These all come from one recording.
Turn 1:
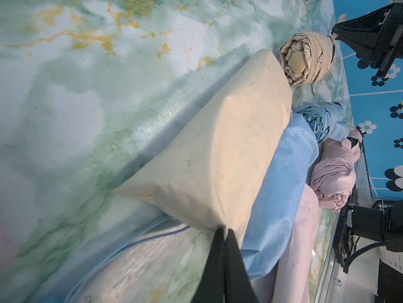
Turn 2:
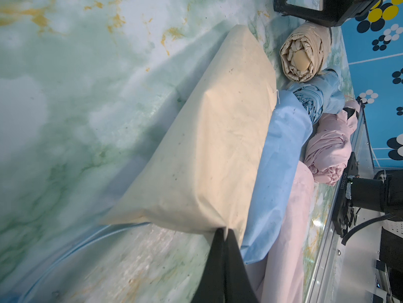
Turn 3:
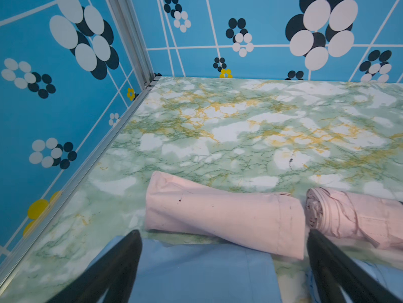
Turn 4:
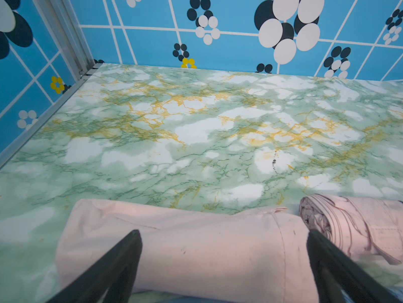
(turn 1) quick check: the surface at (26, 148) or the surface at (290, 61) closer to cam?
surface at (26, 148)
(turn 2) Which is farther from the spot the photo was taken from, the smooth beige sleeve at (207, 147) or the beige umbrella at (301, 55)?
beige umbrella
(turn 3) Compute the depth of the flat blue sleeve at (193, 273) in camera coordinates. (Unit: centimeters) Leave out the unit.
17
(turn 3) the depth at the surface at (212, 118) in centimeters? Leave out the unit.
35
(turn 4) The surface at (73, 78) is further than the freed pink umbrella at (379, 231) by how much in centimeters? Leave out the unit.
26
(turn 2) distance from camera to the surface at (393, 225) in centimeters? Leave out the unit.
65
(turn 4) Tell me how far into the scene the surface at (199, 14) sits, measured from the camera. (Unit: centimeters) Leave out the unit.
35
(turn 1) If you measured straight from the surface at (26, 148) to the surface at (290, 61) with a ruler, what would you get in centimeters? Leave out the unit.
25
